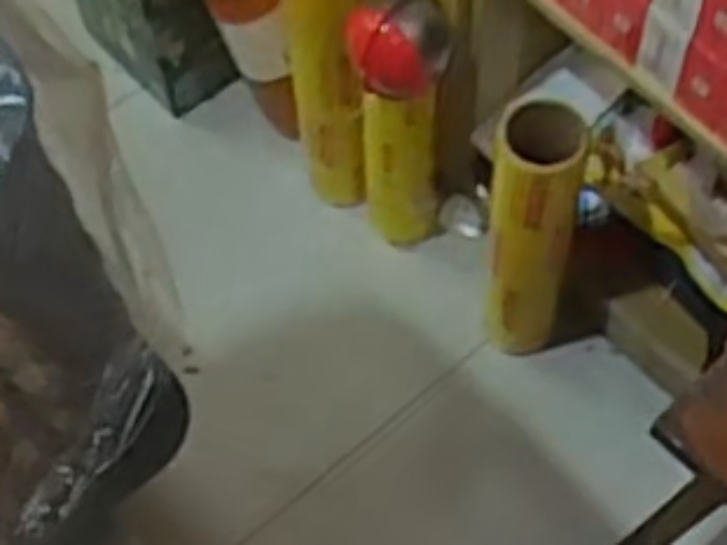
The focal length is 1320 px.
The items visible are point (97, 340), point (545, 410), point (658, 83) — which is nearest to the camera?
point (97, 340)

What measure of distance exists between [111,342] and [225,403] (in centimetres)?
103.3

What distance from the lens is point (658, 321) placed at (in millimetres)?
1555

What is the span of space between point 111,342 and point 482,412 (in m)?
0.994

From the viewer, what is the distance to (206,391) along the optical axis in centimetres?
161.3

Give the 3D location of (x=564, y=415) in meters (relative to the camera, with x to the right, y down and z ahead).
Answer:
(0.237, 0.168, 1.546)

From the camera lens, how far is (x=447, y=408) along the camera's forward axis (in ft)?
5.058

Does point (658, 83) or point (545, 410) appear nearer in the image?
point (658, 83)

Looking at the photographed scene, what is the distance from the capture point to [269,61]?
1650mm

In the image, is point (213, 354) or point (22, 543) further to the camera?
point (213, 354)

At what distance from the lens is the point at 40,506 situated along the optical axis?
0.582 metres

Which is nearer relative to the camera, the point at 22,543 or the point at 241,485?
the point at 22,543

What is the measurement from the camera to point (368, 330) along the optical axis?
1688 millimetres

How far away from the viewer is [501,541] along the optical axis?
1482 mm

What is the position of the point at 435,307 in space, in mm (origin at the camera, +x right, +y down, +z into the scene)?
(94, 45, 1705)

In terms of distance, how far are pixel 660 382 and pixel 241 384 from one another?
508 millimetres

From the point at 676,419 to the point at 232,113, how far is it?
2.777ft

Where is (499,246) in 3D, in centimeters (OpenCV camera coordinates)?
(14.4, -2.7, 140.0)

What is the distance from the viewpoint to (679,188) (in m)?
1.417

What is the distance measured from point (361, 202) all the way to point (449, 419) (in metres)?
0.314

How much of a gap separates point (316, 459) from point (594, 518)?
35.9 centimetres

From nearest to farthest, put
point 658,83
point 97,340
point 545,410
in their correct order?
point 97,340 → point 658,83 → point 545,410

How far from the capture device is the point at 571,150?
132.6 cm
